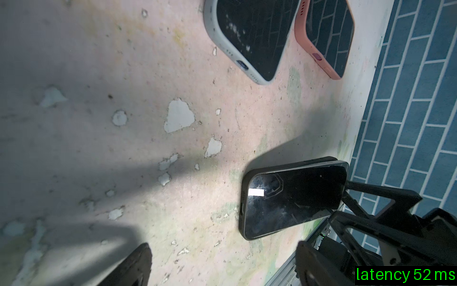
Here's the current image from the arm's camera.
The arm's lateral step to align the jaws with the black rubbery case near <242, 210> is 2.2 cm right.
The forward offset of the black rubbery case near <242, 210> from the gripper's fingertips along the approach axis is 5.8 cm.
